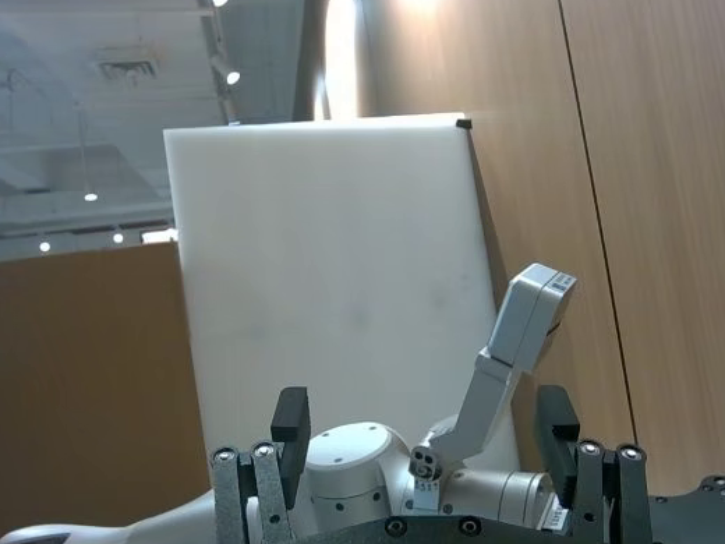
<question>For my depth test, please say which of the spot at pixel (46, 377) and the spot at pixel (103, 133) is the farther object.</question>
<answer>the spot at pixel (103, 133)</answer>
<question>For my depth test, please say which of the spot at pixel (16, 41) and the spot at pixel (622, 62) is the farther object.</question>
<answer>the spot at pixel (16, 41)</answer>
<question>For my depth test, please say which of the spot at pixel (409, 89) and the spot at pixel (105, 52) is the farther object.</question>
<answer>the spot at pixel (105, 52)</answer>
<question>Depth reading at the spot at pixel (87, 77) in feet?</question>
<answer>10.9 ft</answer>
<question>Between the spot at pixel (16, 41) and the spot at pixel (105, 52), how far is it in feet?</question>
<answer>1.4 ft</answer>
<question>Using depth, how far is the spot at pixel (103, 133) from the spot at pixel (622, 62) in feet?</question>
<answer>13.0 ft</answer>
